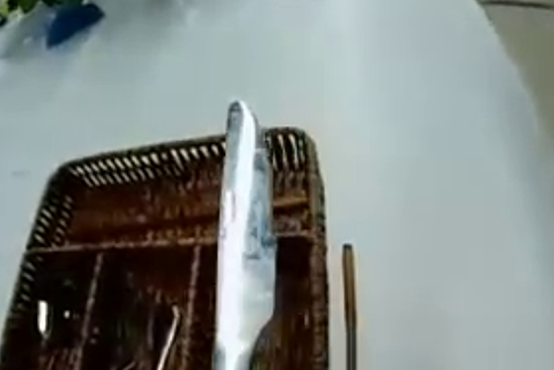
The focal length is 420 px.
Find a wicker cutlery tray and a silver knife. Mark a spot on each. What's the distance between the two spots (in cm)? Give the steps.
Wicker cutlery tray: pixel (119, 252), depth ~ 32.6 cm
Silver knife: pixel (246, 238), depth ~ 13.5 cm
Offset across the image ~ 9.7 cm
Depth offset = 32.6 - 13.5 = 19.1 cm
Distance = sqrt(offset across the image**2 + depth offset**2) = sqrt(9.7**2 + 19.1**2) = 21.4 cm
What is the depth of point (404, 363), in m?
0.263
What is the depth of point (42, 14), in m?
0.687
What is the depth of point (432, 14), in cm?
43.5
